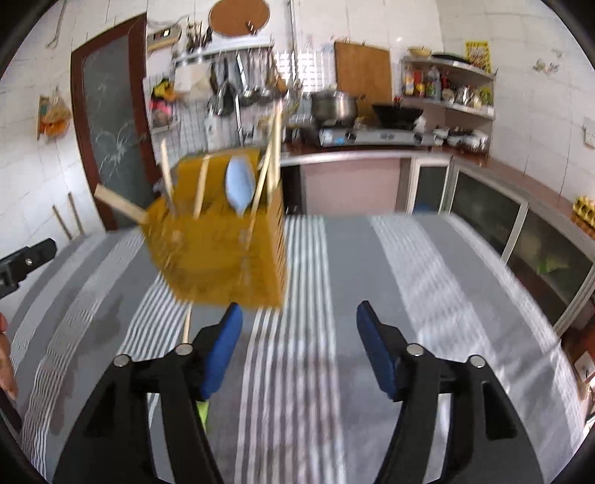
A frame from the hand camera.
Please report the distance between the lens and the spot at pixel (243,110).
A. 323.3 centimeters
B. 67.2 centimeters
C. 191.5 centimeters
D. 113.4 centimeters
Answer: D. 113.4 centimeters
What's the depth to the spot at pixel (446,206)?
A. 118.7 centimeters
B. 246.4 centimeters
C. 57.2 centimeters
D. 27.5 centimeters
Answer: A. 118.7 centimeters
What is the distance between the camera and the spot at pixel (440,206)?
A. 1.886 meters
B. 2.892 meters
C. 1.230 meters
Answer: C. 1.230 meters
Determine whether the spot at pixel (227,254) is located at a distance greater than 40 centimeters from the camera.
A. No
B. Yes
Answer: A. No
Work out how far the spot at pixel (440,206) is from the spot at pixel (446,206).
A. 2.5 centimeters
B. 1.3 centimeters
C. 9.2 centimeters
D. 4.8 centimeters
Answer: D. 4.8 centimeters
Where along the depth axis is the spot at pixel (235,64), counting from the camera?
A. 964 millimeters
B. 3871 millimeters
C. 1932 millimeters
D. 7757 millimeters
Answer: A. 964 millimeters
